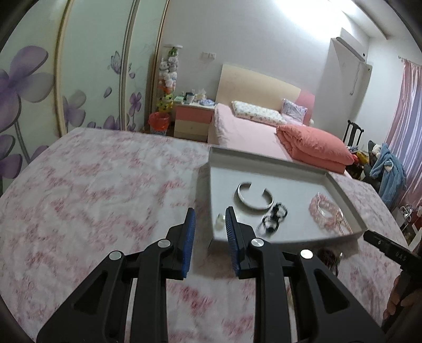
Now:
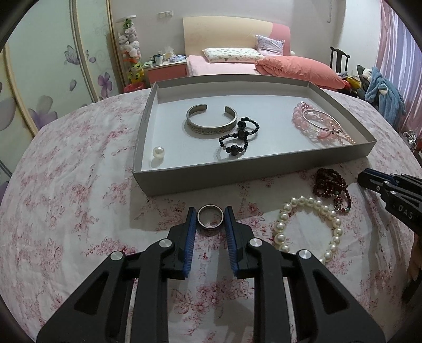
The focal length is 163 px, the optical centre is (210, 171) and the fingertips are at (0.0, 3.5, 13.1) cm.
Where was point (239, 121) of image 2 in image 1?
[274, 205]
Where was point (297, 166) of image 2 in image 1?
[308, 247]
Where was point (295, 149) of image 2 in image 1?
[308, 236]
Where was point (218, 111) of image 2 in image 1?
[258, 190]
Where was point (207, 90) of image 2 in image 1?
[251, 166]
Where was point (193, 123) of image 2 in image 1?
[243, 199]
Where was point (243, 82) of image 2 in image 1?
[277, 166]
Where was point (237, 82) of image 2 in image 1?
[273, 165]
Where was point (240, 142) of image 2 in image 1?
[273, 222]
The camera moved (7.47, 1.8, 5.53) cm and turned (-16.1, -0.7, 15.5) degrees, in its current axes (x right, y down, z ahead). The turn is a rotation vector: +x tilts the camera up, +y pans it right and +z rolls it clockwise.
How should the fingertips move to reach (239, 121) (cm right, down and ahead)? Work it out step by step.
In image 1: (274, 205)
Lens distortion: too large to triangulate
Depth ≈ 19.4 cm
Right of the camera ≈ 3.6 cm
Down from the camera ≈ -6.2 cm
Offset = (right, down, depth) − fingertips = (3.6, -6.2, 19.4) − (0.0, 3.5, 13.1) = (3.6, -9.7, 6.3) cm
Is that point where the fingertips would close? no
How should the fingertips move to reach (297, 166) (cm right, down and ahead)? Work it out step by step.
In image 1: (308, 247)
Lens distortion: too large to triangulate
Depth ≈ 14.2 cm
Right of the camera ≈ 8.4 cm
Down from the camera ≈ -0.5 cm
Offset = (right, down, depth) − fingertips = (8.4, -0.5, 14.2) − (0.0, 3.5, 13.1) = (8.4, -4.0, 1.1) cm
Is that point where the fingertips would close? no
